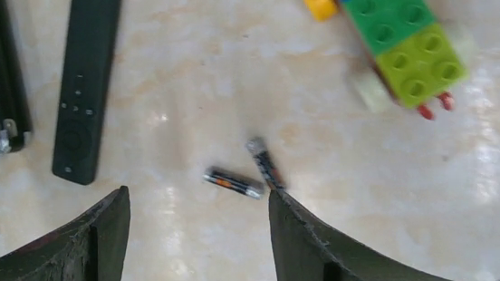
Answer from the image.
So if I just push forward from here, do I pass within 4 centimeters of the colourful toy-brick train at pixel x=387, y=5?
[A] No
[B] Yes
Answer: A
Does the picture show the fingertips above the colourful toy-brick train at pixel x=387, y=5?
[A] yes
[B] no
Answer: B
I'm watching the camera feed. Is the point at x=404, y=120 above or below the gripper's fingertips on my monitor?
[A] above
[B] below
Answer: A
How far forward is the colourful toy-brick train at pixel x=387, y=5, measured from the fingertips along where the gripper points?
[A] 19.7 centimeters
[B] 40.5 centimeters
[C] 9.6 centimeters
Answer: C
